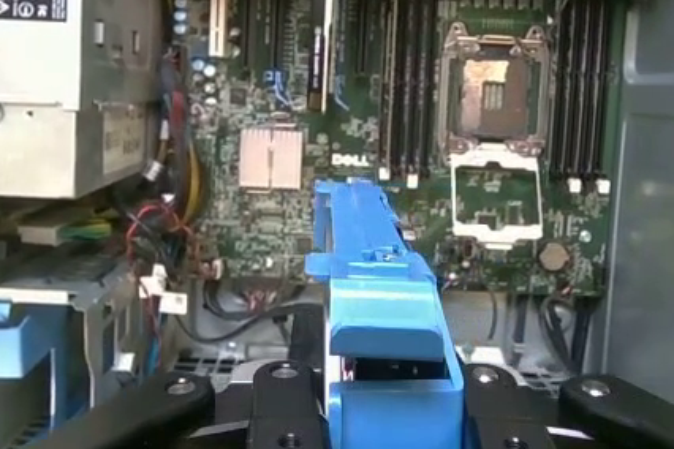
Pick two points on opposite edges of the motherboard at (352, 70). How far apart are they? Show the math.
Actual span: about 30.8 cm
Opposite edges: (187, 64), (615, 80)
Span in the image = sqrt((615 - 187)^2 + (80 - 64)^2) = 428 px
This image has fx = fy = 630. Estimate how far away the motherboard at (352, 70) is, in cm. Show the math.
Depth = focal length * actual span / span in the image = 630 * 30.8 / 428 = 45.3 cm
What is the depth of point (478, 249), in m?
0.459
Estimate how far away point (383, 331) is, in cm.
11.1
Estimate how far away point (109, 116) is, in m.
0.354
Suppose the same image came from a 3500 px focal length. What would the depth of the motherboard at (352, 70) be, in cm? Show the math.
Depth = focal length * actual span / span in the image = 3500 * 30.8 / 428 = 251.9 cm
